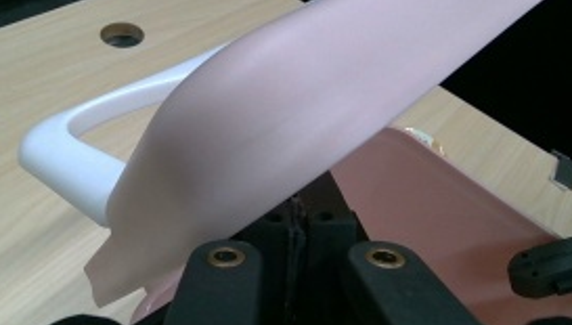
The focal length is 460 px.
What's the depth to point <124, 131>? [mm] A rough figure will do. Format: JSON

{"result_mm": 416}

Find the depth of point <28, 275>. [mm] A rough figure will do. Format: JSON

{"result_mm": 308}

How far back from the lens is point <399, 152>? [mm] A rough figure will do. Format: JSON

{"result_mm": 310}

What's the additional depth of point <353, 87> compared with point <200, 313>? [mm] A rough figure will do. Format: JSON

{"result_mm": 23}

